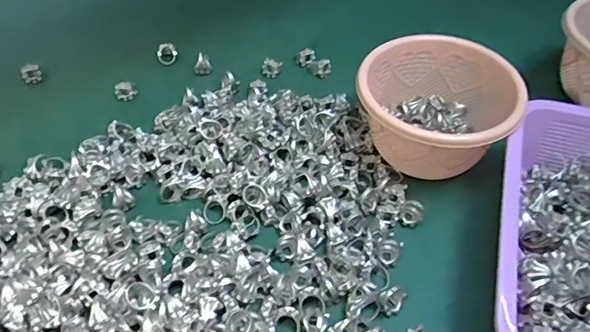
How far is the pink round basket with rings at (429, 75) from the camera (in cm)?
49.1
